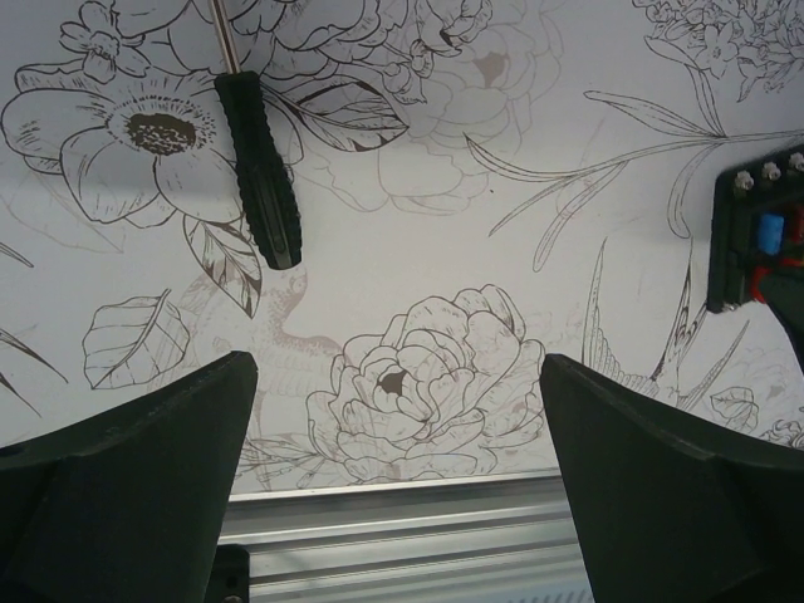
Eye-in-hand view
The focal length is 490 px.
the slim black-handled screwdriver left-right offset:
Left by 0.045 metres.
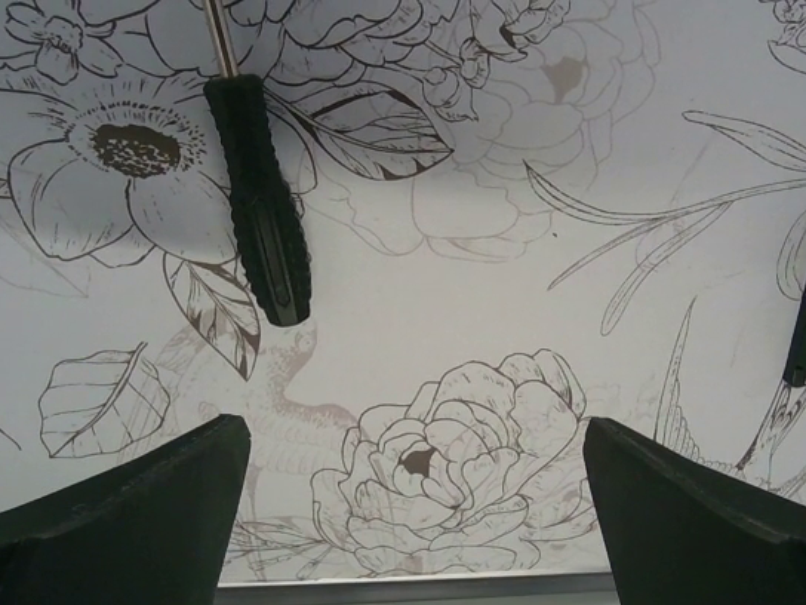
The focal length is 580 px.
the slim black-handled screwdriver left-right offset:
Left by 0.039 metres.
